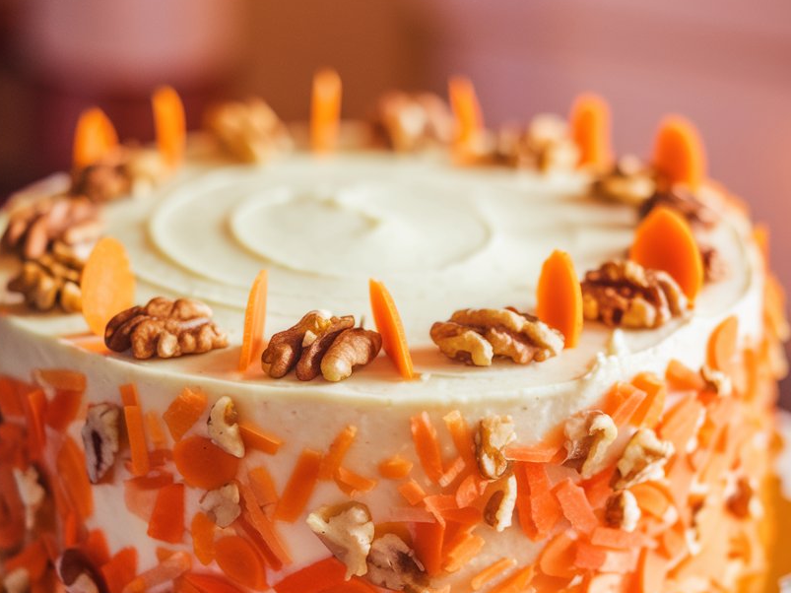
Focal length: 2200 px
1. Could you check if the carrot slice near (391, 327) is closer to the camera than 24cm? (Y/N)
N
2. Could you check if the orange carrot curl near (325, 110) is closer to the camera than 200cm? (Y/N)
Y
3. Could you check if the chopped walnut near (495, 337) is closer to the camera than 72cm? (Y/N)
Y
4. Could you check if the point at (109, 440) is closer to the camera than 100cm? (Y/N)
Y
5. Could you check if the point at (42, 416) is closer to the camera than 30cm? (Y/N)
N
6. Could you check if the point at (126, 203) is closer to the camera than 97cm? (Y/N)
Y
